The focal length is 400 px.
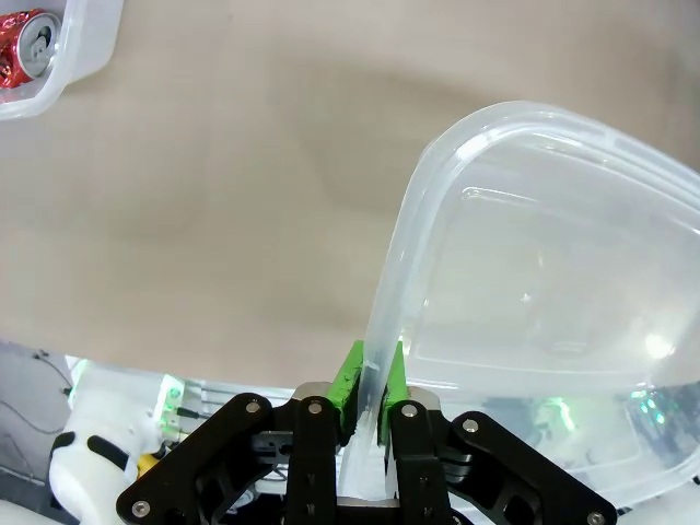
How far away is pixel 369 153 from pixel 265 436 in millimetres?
236

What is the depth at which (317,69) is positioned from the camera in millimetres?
257

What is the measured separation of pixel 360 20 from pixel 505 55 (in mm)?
116

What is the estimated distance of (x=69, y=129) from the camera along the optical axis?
24.7 cm

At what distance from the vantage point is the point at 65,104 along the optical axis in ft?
0.775

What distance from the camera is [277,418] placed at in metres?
0.107

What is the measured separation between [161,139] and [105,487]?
38.8 cm

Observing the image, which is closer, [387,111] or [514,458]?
[514,458]

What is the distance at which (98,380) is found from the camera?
0.457 m

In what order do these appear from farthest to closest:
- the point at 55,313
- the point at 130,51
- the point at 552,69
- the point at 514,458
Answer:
the point at 55,313 > the point at 552,69 > the point at 130,51 > the point at 514,458

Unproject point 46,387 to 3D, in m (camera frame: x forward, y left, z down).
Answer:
(1.496, 1.505, 0.594)

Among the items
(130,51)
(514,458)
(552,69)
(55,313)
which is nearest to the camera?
(514,458)

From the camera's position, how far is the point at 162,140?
0.873 ft

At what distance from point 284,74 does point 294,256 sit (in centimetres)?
14.5

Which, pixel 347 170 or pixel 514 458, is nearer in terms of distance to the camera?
pixel 514 458

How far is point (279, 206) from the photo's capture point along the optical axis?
303 millimetres

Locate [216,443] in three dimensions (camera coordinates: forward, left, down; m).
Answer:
(0.092, 0.035, 0.046)

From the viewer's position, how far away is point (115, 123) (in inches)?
9.94

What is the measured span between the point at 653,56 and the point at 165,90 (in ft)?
1.436

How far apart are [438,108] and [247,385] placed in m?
0.320

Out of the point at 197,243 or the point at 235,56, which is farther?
the point at 197,243

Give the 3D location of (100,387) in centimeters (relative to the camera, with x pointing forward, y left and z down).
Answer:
(44.9, 34.0, 16.3)

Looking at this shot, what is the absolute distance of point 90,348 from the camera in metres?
0.350
